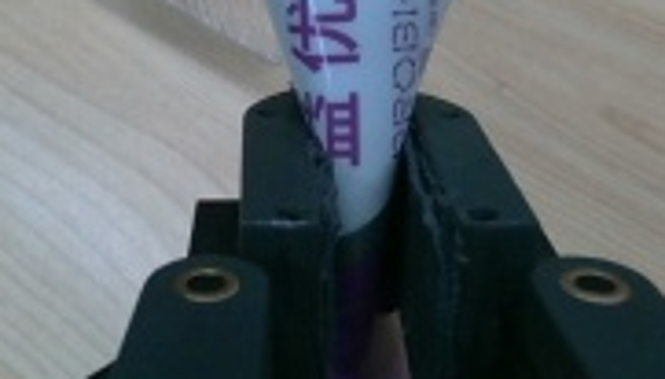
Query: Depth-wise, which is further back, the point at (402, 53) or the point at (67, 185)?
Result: The point at (67, 185)
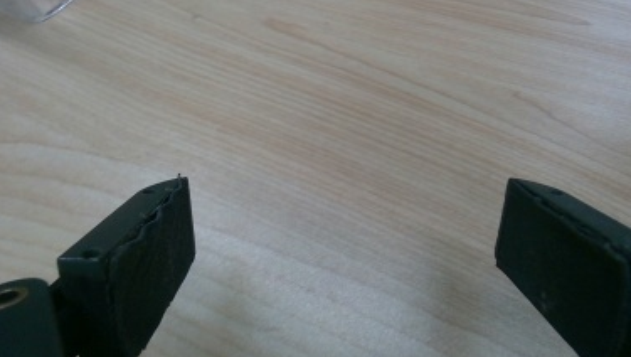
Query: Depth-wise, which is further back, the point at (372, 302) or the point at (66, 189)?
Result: The point at (66, 189)
